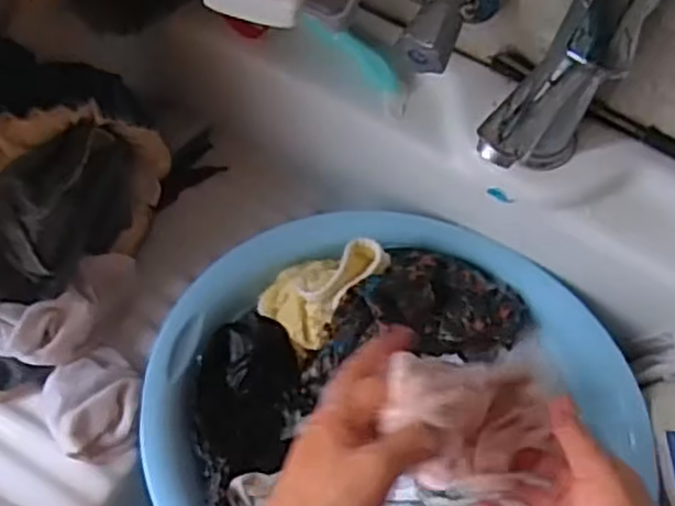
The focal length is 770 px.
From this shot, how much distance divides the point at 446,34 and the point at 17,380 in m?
0.393

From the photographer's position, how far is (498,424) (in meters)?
0.538

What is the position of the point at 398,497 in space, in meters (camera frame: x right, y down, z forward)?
(0.047, 0.186, 0.584)

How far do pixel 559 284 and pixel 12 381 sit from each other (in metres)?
0.430

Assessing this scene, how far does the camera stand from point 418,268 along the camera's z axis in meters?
0.612

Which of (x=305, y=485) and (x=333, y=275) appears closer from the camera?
(x=305, y=485)

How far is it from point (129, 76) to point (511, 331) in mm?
409

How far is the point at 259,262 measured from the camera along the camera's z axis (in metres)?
0.643

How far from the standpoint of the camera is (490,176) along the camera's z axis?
580mm

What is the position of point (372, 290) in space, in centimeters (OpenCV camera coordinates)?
(2.6, 2.9, 58.6)

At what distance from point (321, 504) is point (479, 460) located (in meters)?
0.188

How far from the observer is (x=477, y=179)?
0.589 meters

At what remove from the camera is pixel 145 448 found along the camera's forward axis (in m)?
0.581

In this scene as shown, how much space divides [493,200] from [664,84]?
14.4 centimetres

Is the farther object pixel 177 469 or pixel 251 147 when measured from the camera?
pixel 251 147

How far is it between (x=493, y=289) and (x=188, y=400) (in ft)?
0.854

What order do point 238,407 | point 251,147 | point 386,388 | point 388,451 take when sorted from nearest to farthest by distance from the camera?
point 388,451 → point 386,388 → point 238,407 → point 251,147

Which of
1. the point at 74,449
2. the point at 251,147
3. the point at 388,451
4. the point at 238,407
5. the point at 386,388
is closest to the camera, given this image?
the point at 388,451

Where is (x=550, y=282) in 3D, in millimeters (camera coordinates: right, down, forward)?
(175, 24, 632)

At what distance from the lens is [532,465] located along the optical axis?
20.68 inches

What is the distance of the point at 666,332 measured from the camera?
0.627 m

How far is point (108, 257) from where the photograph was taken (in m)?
0.626

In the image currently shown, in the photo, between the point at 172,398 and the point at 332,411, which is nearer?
the point at 332,411
